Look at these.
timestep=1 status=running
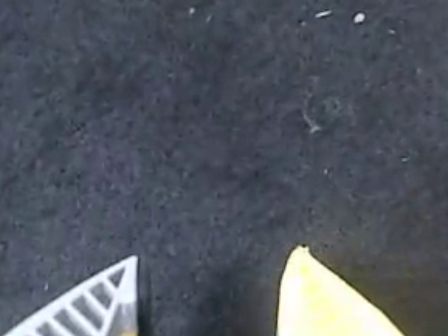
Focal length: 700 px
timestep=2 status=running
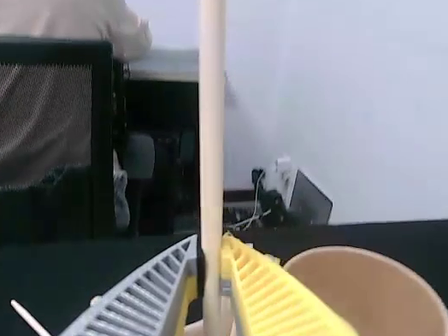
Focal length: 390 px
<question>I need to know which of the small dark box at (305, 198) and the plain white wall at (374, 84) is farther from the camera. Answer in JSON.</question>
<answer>{"result": "small dark box"}</answer>
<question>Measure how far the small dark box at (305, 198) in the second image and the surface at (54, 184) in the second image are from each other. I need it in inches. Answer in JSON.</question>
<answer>{"result_in": 35.4}</answer>
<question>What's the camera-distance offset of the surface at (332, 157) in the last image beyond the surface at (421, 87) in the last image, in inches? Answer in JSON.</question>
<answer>{"result_in": 13.7}</answer>
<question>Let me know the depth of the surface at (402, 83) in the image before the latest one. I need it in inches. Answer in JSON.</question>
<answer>{"result_in": 5.6}</answer>
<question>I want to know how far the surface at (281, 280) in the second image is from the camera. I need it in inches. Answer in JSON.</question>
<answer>{"result_in": 4.0}</answer>
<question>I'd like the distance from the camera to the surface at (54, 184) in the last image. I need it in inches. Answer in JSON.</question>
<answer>{"result_in": 26.2}</answer>
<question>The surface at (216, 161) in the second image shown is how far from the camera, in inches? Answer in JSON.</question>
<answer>{"result_in": 4.6}</answer>
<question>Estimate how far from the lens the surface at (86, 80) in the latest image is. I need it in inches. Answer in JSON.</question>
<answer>{"result_in": 23.7}</answer>
